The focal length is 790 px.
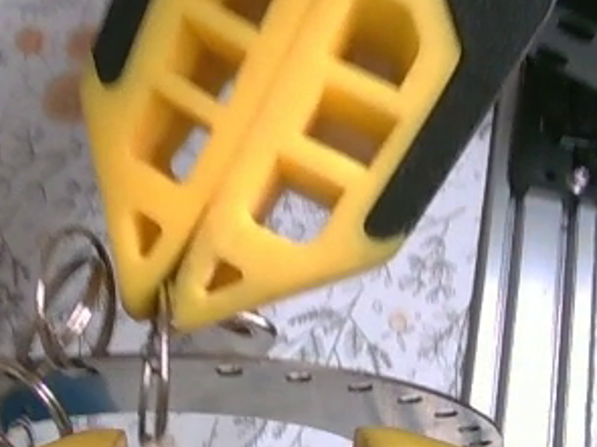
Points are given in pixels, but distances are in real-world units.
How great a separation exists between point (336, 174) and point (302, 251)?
0.038ft

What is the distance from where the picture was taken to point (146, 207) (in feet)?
0.361

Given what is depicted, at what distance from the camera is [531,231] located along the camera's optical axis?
46.0 centimetres

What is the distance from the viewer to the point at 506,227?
461 millimetres

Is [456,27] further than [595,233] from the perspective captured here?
No

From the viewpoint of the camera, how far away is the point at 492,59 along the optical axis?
96 millimetres

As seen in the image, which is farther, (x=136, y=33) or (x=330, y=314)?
(x=330, y=314)

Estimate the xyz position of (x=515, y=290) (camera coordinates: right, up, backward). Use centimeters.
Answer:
(11.7, -3.6, -44.6)

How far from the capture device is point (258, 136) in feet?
0.342

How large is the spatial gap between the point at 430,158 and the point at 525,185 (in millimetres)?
382

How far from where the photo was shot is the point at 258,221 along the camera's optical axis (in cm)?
11.1

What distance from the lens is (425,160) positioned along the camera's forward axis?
0.101 metres

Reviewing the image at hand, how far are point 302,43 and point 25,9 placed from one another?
463mm

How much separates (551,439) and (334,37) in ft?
1.183

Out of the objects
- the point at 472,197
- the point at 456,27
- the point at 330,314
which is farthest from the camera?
the point at 472,197

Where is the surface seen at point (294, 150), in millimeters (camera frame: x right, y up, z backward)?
(-1, 10, -104)

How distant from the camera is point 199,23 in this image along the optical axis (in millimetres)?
103

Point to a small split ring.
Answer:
(154, 387)
